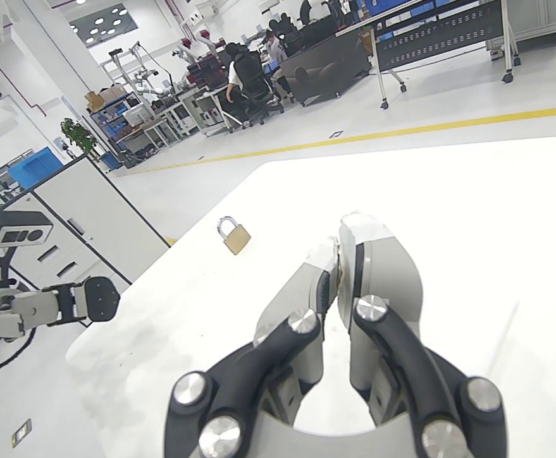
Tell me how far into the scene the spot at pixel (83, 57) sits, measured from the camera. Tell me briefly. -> 5.3 m, roughly.
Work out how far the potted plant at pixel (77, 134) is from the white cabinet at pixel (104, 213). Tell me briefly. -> Straight line: 4.3 m.
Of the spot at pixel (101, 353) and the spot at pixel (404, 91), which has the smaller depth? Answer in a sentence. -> The spot at pixel (101, 353) is the nearer one.
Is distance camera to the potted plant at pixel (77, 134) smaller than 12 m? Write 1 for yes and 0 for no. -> 1
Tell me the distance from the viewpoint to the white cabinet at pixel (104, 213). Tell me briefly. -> Roughly 2.2 m.
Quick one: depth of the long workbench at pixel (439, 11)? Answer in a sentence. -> The depth is 2.2 m.
